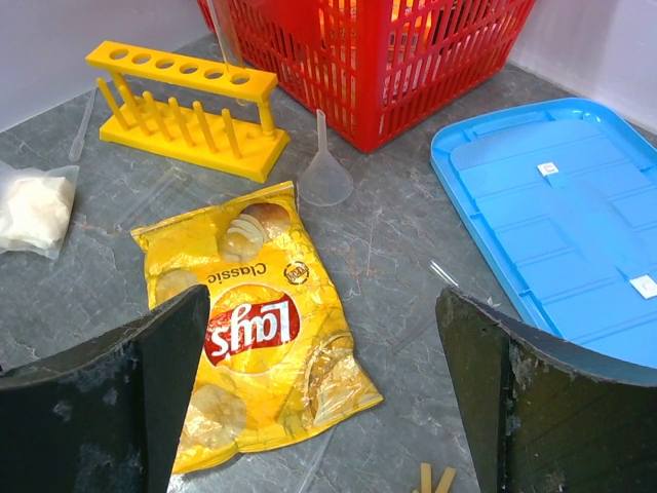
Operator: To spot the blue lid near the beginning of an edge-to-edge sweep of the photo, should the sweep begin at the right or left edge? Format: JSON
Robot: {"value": "right"}
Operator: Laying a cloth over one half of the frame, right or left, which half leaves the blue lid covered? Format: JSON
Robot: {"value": "right"}
